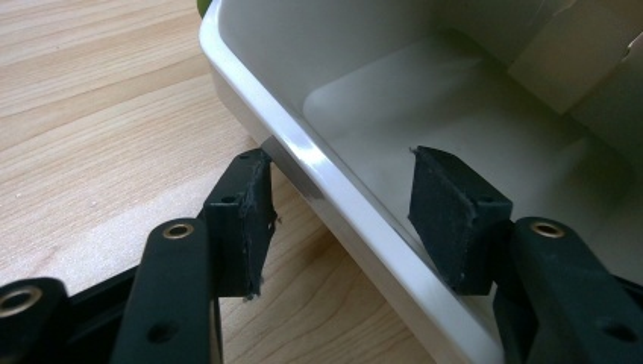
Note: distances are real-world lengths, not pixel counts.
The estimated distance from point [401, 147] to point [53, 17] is 19.3 cm.
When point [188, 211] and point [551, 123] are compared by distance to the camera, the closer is point [188, 211].
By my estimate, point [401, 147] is 14.7 cm from the camera.
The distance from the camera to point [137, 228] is 12.6 cm.
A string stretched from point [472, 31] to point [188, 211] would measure 17.7 cm.
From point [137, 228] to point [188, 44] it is 10.3 cm.
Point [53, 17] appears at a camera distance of 17.3 cm.
